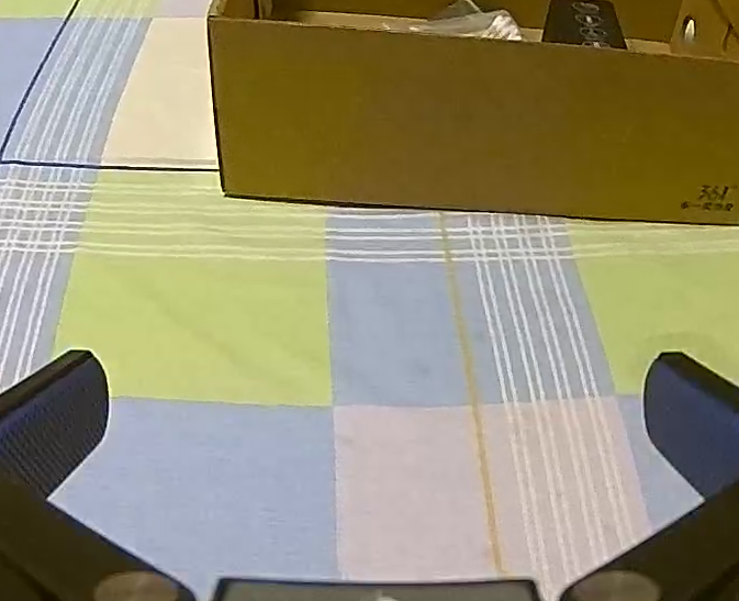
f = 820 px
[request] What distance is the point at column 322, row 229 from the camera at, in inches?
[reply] 18.8 in from the camera.
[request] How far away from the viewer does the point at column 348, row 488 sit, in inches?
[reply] Close to 14.7 in.
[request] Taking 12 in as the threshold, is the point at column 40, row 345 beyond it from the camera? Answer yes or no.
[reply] Yes
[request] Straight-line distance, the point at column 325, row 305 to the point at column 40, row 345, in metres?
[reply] It comes to 0.155 m.
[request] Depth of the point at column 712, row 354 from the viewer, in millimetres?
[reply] 429 mm, roughly.
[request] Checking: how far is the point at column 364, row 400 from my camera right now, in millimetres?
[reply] About 405 mm.
